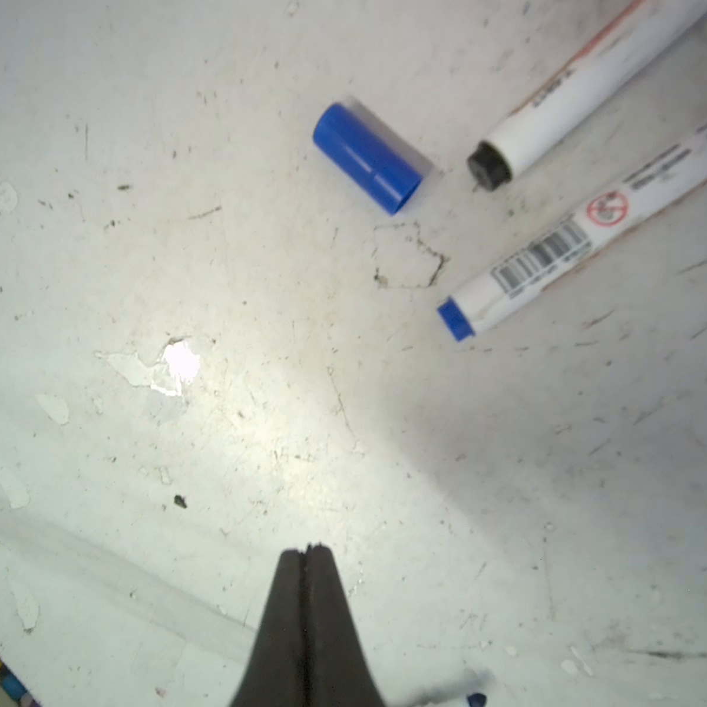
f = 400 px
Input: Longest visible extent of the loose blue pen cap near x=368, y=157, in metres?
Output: 0.035
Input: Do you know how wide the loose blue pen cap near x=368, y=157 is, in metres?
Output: 0.013
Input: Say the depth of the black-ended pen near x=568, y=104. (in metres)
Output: 0.103
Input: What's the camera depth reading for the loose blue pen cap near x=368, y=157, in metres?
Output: 0.118
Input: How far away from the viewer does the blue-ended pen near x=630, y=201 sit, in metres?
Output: 0.101
